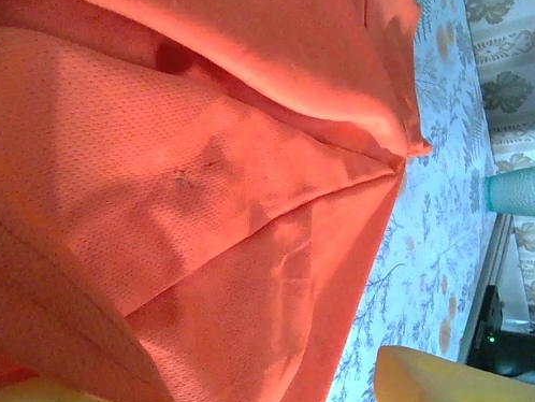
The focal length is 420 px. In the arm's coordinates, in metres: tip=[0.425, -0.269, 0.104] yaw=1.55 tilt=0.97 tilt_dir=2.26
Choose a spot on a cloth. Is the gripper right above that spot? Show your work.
Cloth: at (154, 152)
Spot straight below the gripper: (150, 348)
Gap right in the image: about -0.004 m
Gap up in the image: about 0.056 m
Image right, in the arm's axes = (cos(yaw), sin(yaw)) = (cos(1.55), sin(1.55)) = (0.021, 1.000)
Image up, in the arm's axes = (-sin(yaw), cos(yaw)) = (-1.000, 0.021)
Move = gap right * image right + gap up * image up = -0.004 * (0.021, 1.000) + 0.056 * (-1.000, 0.021) = (-0.056, -0.003) m
Target = tip + move = (0.425, -0.269) + (-0.056, -0.003) = (0.369, -0.272) m
Length of the move = sqrt((-0.056)^2 + (-0.003)^2) = 0.056 m
Lined up (within 0.02 m)? 0.056 >= 0.02, so no
